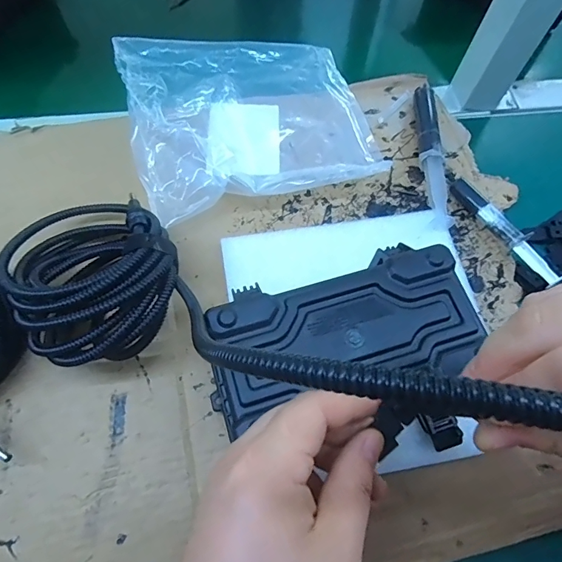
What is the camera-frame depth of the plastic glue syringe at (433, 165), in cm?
39.6
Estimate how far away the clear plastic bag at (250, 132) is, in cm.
40.1
